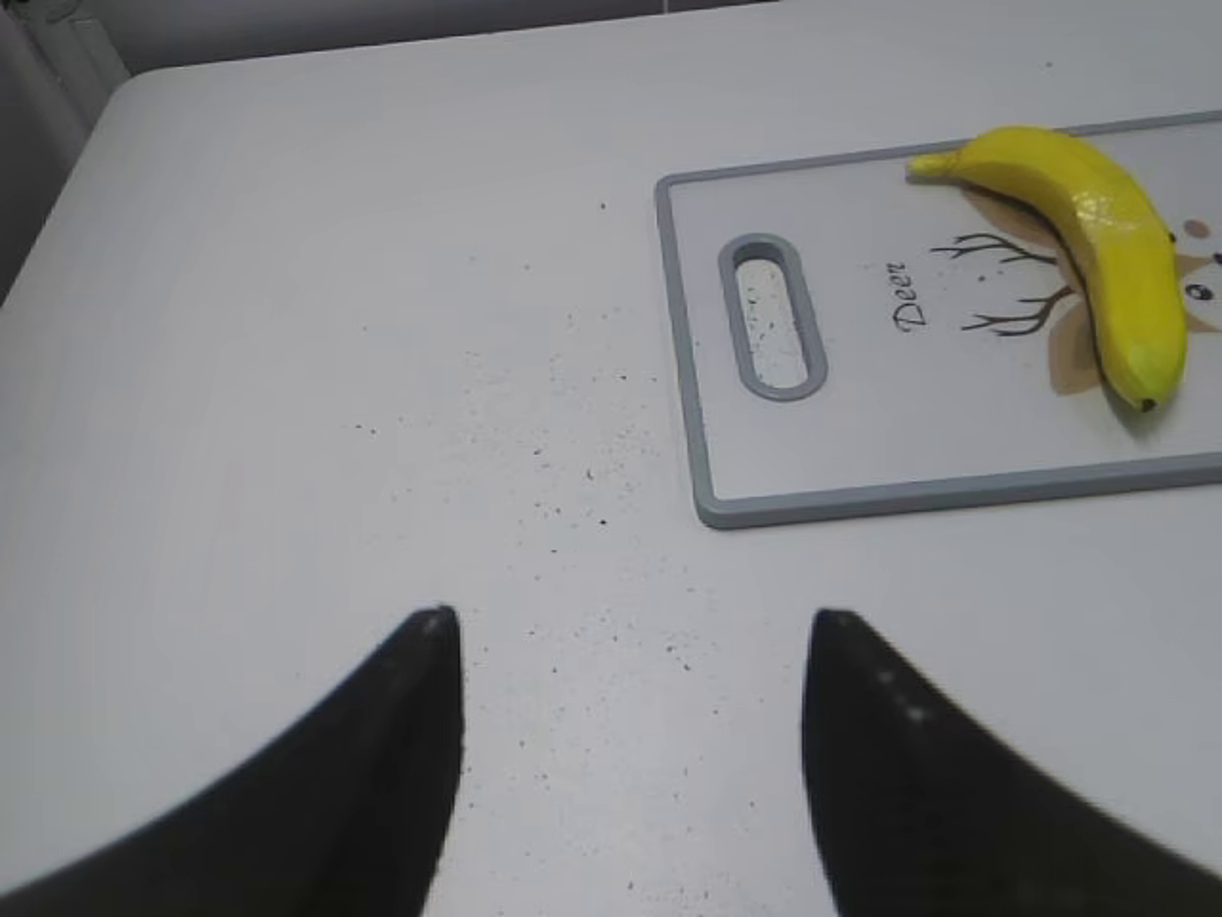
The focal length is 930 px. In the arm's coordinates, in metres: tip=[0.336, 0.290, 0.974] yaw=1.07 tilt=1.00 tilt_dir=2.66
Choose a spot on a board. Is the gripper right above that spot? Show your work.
Board: at (896, 499)
Going straight down, the gripper lands: below the image
Gap right in the image ≈ 0.103 m
Gap up in the image ≈ 0.161 m
Image right, in the arm's axes = (cos(yaw), sin(yaw)) = (cos(1.07), sin(1.07)) = (0.480, 0.877)
Image up, in the arm's axes = (-sin(yaw), cos(yaw)) = (-0.877, 0.480)
Move = gap right × image right + gap up × image up = 0.103 × (0.480, 0.877) + 0.161 × (-0.877, 0.480) = (-0.092, 0.168) m
Goal = tip + move = (0.336, 0.290) + (-0.092, 0.168) = (0.244, 0.458) m
Length of the move = √((-0.092)² + 0.168²) = 0.192 m
Lined up (within 0.02 m)? 0.192 ≥ 0.02, so no
